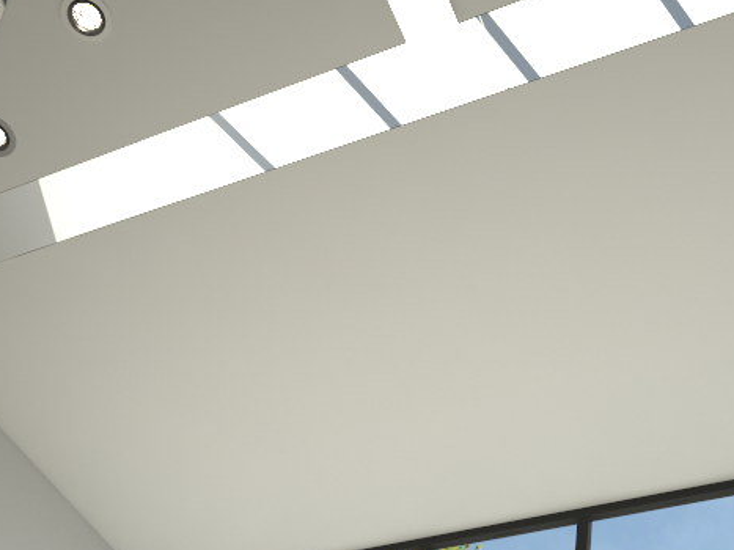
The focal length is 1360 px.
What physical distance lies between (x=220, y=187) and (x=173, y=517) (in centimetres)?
221

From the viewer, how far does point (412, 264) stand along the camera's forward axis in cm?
597

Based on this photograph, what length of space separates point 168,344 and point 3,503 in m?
1.28

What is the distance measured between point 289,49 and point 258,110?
29 centimetres

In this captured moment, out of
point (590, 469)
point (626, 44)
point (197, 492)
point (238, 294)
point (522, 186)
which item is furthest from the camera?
point (197, 492)

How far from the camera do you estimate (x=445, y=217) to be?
19.0 ft

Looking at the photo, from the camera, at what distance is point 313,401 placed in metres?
6.59

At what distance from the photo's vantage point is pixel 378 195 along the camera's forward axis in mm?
5773

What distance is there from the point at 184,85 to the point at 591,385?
7.15 feet

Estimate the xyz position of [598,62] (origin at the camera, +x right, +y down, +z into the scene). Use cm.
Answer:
(81, -70, 528)

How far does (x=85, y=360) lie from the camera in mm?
6610

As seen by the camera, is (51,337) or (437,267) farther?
(51,337)

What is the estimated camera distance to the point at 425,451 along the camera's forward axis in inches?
264

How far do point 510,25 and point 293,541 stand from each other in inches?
124

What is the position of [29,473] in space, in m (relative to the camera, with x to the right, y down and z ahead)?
(-1.77, 0.99, 7.11)

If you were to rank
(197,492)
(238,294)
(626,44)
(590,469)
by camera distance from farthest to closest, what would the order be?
(197,492) > (590,469) > (238,294) > (626,44)

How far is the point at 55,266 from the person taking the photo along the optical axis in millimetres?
6243

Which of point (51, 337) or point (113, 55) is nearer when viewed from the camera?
point (113, 55)

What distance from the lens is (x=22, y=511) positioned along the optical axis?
696 centimetres

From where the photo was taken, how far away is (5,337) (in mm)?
6576

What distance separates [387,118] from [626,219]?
1.02m

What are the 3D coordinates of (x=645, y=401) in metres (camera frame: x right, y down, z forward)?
(1.26, 0.55, 6.30)

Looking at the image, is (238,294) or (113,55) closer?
(113,55)
